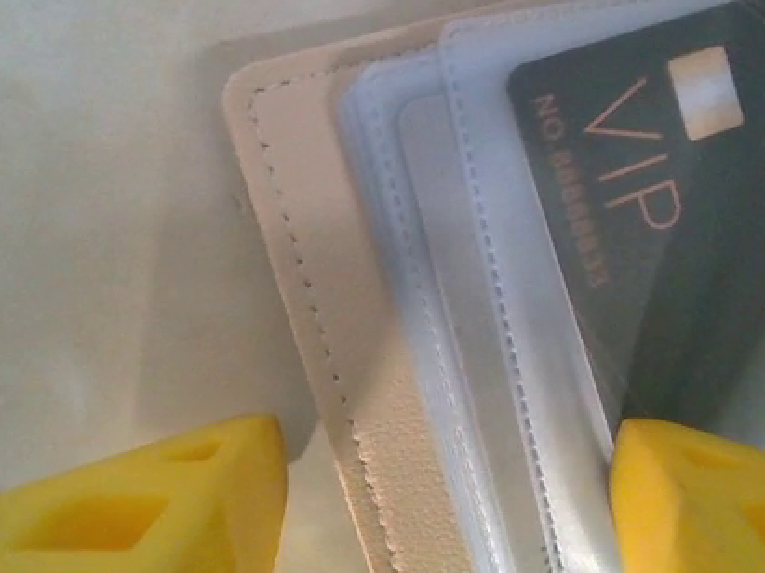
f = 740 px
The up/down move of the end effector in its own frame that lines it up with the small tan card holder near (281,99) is 1.6 inches up.
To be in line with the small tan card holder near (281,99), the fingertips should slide 1 inch left.
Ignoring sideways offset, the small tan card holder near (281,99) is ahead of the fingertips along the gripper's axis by 1 inch.
